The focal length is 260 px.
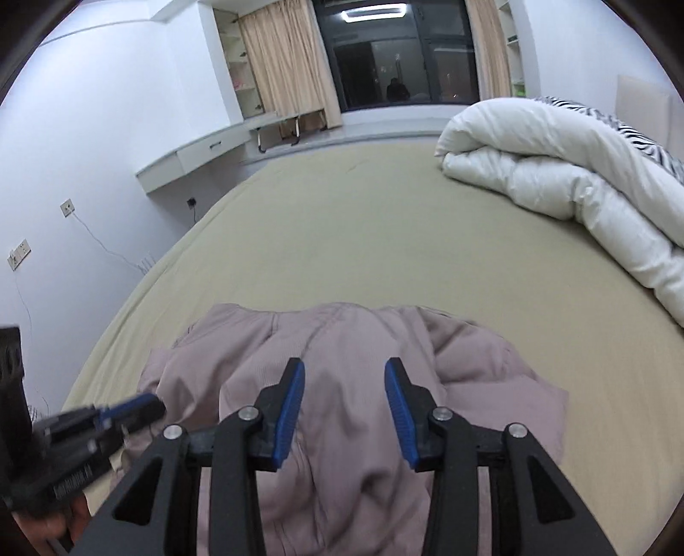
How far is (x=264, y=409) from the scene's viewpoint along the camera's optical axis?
0.253 feet

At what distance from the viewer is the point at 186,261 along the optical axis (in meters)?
0.573

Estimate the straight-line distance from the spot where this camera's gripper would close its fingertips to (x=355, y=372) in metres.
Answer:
0.041

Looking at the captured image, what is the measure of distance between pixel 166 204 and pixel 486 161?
204.6 centimetres

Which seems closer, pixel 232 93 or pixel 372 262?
pixel 372 262

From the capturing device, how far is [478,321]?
295mm

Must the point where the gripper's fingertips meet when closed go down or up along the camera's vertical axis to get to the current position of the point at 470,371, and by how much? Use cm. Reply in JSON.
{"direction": "down", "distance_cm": 3.3}

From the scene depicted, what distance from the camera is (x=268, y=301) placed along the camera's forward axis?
394 millimetres

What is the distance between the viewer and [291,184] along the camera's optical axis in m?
0.838

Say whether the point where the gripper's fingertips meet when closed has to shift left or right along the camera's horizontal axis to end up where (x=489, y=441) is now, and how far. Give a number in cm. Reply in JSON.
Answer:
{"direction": "right", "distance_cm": 4.4}

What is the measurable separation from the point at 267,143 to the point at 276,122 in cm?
26.5

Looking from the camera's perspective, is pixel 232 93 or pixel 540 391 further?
pixel 232 93

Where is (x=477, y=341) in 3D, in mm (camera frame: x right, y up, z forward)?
(129, -43, 228)

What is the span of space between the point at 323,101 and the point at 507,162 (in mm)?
2227

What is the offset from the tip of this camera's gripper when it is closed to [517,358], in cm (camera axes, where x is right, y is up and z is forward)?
(17.3, -2.5, 8.8)

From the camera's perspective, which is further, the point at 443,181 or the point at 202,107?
the point at 202,107

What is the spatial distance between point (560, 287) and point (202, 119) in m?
2.433

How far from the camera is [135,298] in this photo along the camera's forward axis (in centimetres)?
49.7

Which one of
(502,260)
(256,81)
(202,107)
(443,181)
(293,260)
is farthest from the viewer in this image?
(256,81)

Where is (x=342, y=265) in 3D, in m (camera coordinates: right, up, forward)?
(-0.003, 0.051, 0.429)

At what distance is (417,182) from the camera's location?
67.1cm

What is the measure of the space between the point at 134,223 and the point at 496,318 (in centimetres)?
201.0

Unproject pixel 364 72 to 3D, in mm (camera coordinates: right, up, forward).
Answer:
(204, 2258, 1927)

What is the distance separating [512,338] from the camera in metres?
0.264

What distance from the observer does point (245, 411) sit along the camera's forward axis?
72mm

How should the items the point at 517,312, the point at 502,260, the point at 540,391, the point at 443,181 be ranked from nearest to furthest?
the point at 540,391 → the point at 517,312 → the point at 502,260 → the point at 443,181

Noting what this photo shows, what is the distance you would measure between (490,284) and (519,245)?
139 millimetres
